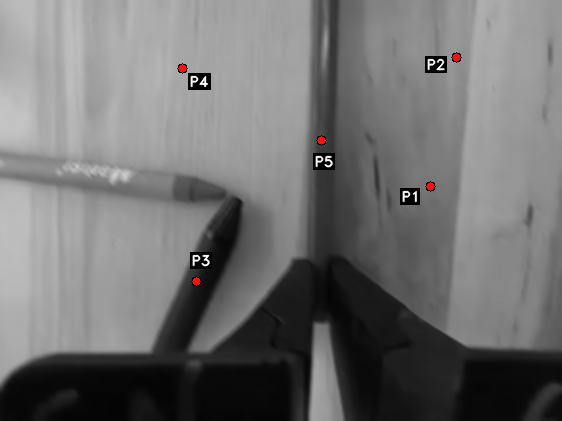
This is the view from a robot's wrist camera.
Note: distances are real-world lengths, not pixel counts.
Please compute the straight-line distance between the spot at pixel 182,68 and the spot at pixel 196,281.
57 mm
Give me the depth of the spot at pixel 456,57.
92 mm
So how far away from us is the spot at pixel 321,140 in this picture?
95 mm
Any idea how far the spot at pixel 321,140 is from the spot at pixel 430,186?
30 mm
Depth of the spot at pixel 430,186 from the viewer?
95 mm
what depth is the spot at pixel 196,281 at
100 mm
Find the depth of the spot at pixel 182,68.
102 mm
